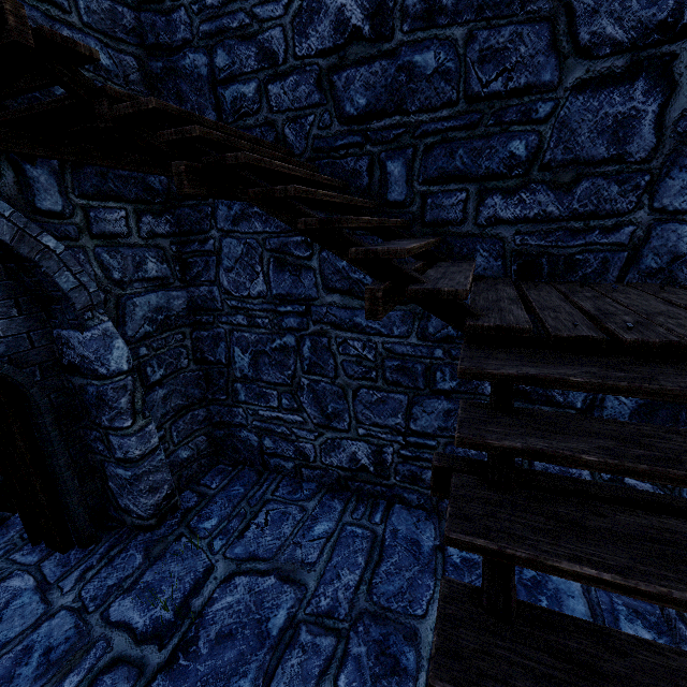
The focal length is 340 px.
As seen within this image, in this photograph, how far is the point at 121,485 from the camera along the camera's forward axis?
4.43 meters

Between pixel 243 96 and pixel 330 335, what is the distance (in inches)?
117

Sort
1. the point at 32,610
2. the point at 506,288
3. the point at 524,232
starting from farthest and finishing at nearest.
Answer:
1. the point at 32,610
2. the point at 524,232
3. the point at 506,288

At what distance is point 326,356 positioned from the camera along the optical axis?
15.1ft

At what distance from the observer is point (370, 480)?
4980mm

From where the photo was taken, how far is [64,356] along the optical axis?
4.01 metres

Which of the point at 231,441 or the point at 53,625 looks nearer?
the point at 53,625

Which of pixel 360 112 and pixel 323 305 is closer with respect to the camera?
pixel 360 112

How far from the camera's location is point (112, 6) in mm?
3797

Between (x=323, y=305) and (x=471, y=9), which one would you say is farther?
(x=323, y=305)

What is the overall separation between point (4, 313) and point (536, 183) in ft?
17.8

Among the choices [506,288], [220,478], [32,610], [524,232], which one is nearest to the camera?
[506,288]

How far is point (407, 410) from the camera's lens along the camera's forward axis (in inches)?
174

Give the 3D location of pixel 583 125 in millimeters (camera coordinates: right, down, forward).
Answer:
(2067, -1882, 2959)

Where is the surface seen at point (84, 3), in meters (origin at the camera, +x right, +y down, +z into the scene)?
(-2.68, -3.51, 3.55)

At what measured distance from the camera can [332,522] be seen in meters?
4.67

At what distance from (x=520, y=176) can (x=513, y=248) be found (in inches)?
25.7

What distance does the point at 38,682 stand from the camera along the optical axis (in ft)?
10.2

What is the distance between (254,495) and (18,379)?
128 inches

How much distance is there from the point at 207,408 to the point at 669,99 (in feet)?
20.7

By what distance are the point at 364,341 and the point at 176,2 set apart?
175 inches

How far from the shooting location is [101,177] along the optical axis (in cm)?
385

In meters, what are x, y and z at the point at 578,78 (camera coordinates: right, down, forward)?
(1.97, -2.22, 2.88)
